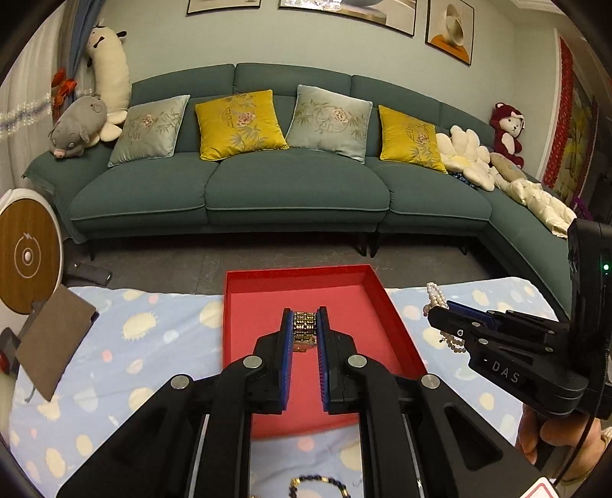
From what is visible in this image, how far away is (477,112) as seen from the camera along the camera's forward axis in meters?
1.354

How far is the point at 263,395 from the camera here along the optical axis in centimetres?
6.2

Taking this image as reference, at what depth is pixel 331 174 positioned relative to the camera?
893 millimetres

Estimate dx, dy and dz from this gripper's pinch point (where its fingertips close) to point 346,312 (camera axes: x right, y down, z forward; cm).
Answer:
(6.4, 5.4, 24.2)

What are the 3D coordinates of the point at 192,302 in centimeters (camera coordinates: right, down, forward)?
(-18.5, 7.2, 34.6)

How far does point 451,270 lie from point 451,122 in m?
1.129

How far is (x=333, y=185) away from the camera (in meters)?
0.848

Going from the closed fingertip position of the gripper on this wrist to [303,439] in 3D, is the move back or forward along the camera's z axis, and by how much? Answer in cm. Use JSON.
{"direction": "forward", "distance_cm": 8.3}

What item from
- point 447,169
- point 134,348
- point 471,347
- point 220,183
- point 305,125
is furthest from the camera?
point 447,169

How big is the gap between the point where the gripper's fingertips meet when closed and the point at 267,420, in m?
0.190

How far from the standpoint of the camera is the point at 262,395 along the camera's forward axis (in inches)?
2.43

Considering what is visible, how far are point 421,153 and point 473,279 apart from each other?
75.5 centimetres

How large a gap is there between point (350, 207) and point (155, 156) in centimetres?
94.4

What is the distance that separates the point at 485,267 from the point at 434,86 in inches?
53.39

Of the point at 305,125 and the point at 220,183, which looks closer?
the point at 220,183

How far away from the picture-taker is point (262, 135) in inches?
39.04

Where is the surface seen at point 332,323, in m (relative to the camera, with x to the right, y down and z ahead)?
(0.039, 0.101, 0.354)

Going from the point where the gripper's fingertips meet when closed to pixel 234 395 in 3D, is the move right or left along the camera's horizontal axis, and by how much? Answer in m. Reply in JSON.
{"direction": "left", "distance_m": 0.020}

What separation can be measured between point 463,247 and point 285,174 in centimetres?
118.0

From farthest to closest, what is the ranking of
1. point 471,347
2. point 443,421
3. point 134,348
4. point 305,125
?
point 305,125 > point 134,348 > point 471,347 > point 443,421

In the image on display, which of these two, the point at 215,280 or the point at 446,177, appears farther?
the point at 446,177

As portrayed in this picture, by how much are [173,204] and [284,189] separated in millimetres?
405

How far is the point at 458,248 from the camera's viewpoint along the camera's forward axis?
1294 millimetres

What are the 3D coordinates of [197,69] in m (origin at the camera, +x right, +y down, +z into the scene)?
(-0.650, -1.105, 0.955)

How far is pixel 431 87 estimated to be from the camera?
1250mm

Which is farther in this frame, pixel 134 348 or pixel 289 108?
pixel 289 108

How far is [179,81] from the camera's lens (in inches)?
37.56
